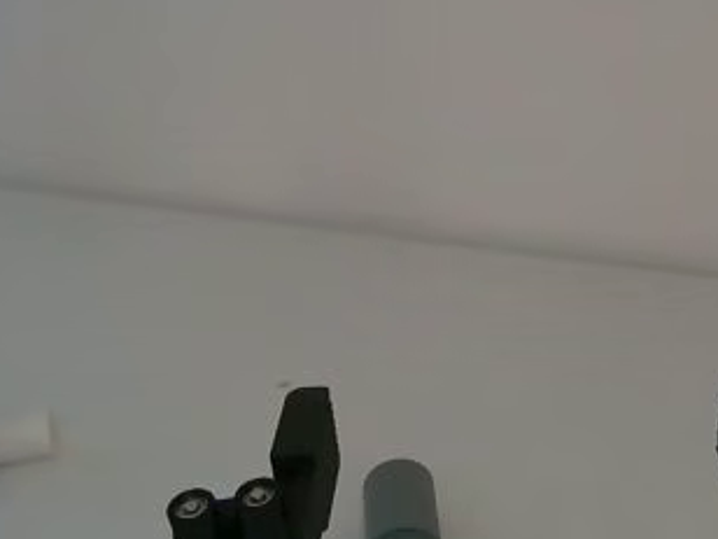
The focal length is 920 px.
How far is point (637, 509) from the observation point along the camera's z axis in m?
0.375

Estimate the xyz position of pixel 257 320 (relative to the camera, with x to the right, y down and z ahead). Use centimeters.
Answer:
(-5.1, 2.6, 49.4)

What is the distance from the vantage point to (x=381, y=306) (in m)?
0.492

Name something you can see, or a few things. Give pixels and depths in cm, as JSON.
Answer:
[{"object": "open cuff", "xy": [404, 502], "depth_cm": 32.7}]

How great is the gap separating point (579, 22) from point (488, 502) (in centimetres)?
25.3

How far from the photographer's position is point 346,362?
463 millimetres

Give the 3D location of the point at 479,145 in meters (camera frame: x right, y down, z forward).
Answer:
(0.073, -0.074, 0.544)

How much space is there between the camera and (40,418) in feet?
1.456

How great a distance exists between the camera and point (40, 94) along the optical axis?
630mm

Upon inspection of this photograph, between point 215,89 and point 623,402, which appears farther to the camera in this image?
point 215,89

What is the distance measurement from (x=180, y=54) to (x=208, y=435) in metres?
0.251

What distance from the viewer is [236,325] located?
49.4cm

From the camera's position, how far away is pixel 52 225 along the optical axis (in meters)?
0.586

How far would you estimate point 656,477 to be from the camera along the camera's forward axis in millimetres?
386

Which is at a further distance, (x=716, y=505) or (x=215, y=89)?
(x=215, y=89)

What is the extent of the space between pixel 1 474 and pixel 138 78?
267 millimetres

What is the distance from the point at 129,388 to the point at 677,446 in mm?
260
